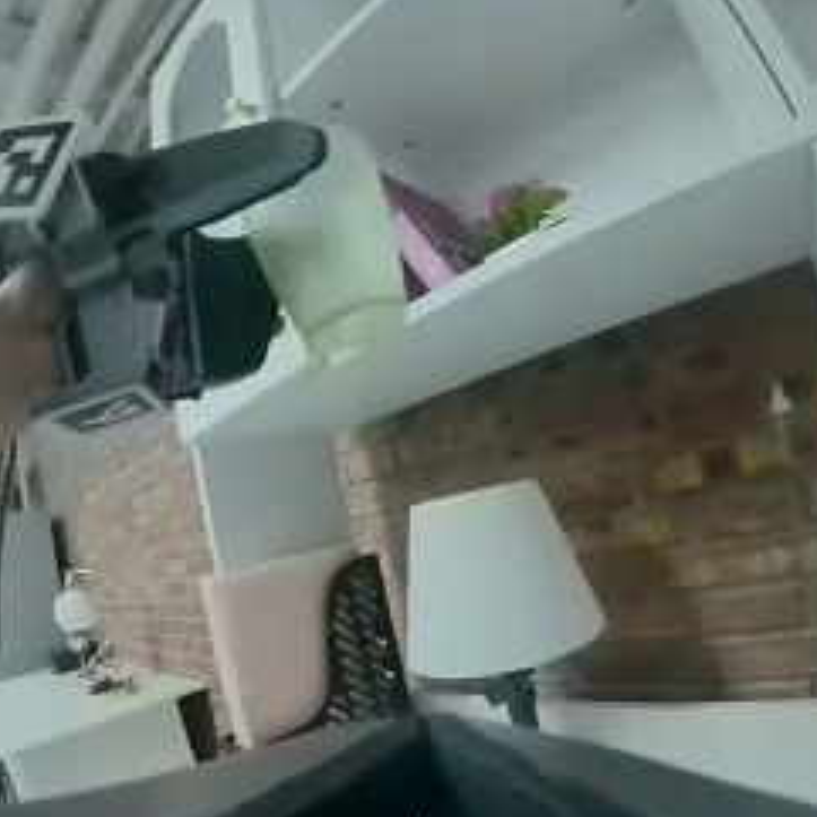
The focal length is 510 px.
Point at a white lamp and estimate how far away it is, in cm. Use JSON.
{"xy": [503, 578], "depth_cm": 45.8}
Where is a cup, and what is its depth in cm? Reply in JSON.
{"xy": [330, 252], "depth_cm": 23.2}
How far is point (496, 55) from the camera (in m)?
0.464
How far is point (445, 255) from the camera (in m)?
0.466
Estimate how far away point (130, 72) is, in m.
1.155
